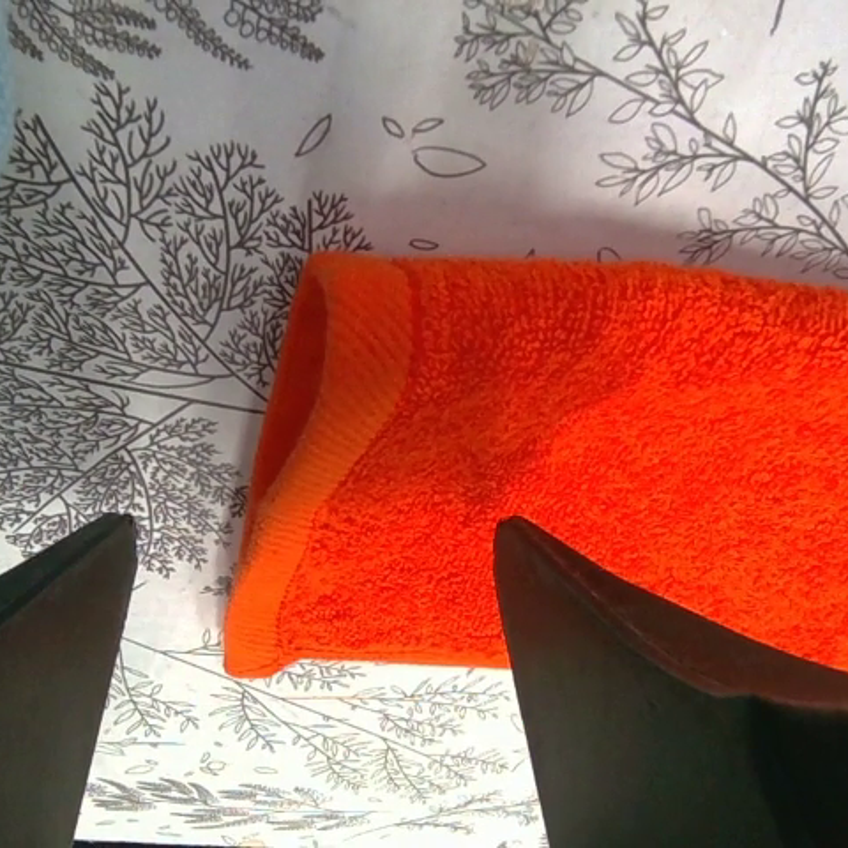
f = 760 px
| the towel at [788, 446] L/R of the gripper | right |
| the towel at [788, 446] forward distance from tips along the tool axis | 14 mm |
